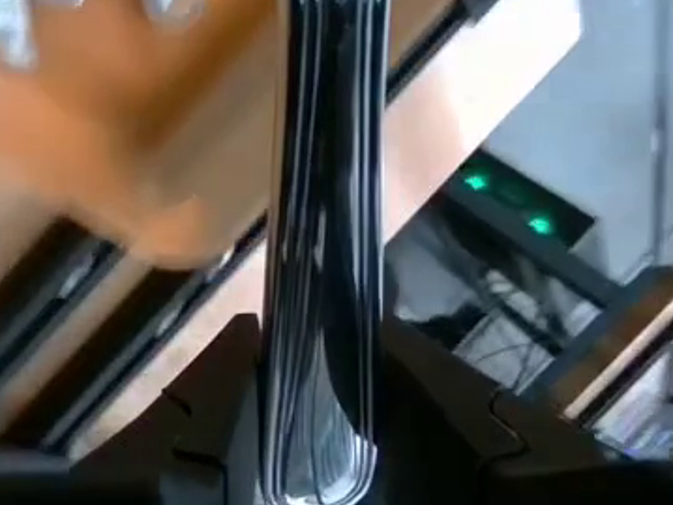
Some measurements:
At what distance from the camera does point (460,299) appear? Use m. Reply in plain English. Close to 2.158 m.
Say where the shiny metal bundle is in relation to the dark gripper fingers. The shiny metal bundle is between the two dark gripper fingers.
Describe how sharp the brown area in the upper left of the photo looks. The brown area in the upper left is very blurry.
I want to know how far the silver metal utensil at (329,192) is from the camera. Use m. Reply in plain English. The silver metal utensil at (329,192) sits about 0.083 m away.
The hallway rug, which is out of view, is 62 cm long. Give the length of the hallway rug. The hallway rug is 62 cm long.
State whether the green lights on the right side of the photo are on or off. The green lights are on and glowing.
